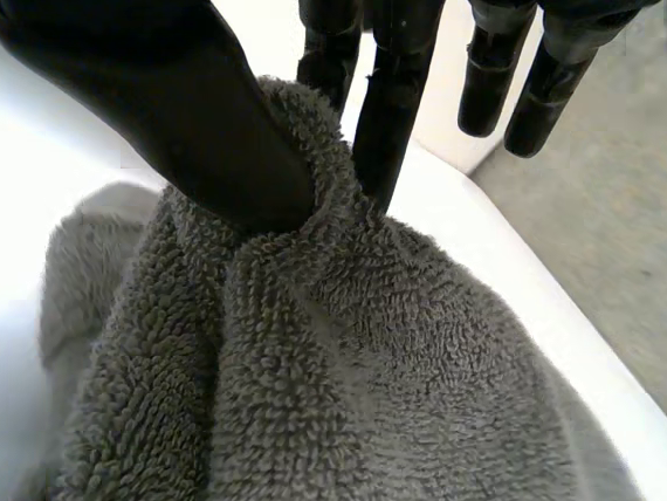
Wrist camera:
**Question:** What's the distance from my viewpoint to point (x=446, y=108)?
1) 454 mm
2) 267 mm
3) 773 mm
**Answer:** 3) 773 mm

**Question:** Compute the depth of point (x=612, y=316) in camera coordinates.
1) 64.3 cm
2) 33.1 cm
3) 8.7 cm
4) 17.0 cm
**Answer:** 1) 64.3 cm

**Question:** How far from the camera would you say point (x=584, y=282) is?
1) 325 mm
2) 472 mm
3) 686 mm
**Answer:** 3) 686 mm

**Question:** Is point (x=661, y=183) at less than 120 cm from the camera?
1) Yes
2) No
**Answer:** 1) Yes

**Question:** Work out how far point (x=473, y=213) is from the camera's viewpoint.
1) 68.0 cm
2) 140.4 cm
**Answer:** 1) 68.0 cm

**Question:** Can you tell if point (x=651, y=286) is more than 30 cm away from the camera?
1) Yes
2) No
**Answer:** 1) Yes

